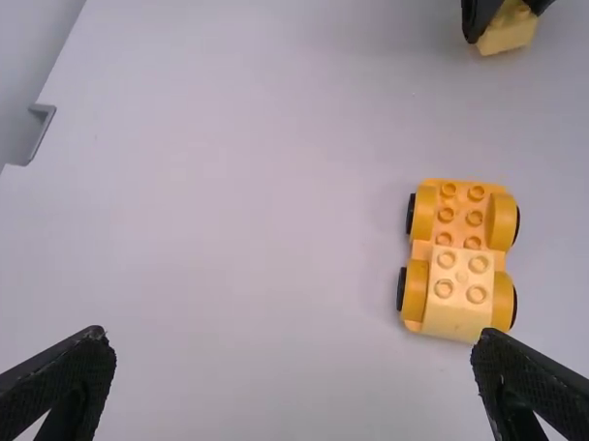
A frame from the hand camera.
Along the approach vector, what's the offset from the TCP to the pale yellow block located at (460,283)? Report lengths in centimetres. Roughly 9 cm.
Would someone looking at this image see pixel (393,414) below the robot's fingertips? Yes.
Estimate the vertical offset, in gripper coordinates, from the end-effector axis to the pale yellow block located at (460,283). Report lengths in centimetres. 5 cm down.
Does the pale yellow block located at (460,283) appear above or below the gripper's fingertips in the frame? Above.
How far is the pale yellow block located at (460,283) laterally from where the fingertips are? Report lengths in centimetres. 9 cm right.
